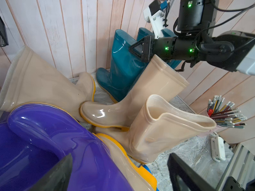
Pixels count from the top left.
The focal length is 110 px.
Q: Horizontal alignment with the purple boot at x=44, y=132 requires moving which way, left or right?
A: Left.
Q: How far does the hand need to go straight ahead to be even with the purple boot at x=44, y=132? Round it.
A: 9 cm.
